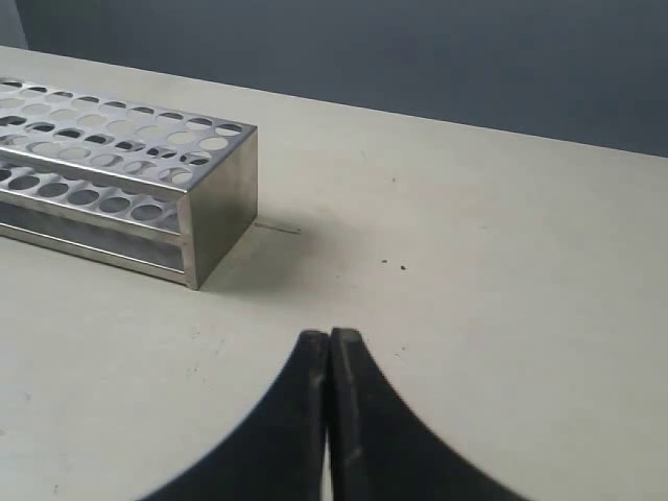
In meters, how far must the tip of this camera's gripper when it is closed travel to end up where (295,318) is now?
0.246

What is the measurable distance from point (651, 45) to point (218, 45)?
74.0 cm

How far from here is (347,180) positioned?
0.518 meters

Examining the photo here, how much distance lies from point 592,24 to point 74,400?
0.766 m

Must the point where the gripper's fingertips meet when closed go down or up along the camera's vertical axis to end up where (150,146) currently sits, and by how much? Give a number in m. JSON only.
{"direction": "up", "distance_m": 0.091}

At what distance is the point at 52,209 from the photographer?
372mm

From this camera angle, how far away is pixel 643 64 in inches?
28.67

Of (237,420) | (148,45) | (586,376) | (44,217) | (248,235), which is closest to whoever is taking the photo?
(237,420)

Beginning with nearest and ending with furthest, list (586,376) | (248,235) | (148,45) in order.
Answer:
(586,376), (248,235), (148,45)

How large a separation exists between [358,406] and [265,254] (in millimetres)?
339

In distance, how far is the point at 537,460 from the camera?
0.288 m

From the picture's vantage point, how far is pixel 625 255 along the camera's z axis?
0.444 m

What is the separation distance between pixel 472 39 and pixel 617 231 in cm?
43.6

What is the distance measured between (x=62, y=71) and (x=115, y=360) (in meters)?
0.537

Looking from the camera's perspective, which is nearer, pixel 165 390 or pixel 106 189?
pixel 165 390

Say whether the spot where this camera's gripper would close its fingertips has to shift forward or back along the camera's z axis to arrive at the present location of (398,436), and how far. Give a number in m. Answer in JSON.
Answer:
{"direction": "back", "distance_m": 0.046}

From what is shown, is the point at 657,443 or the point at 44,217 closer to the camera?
the point at 657,443

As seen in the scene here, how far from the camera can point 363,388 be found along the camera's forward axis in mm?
88

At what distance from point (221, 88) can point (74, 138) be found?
0.342 meters

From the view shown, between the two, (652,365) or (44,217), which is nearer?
(652,365)

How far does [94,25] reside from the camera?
112.9cm

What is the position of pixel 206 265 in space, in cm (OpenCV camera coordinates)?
(-9.3, 2.7, 37.9)

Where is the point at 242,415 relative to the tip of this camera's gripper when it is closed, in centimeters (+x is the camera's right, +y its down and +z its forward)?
(-5.1, 7.6, 17.8)

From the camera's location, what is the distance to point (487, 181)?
0.533m

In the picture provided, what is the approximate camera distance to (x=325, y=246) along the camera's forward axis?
0.429 metres

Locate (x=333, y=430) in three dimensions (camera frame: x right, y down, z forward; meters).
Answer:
(0.000, 0.039, 0.100)

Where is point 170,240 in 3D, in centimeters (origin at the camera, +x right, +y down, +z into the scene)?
(-11.0, 0.8, 35.2)
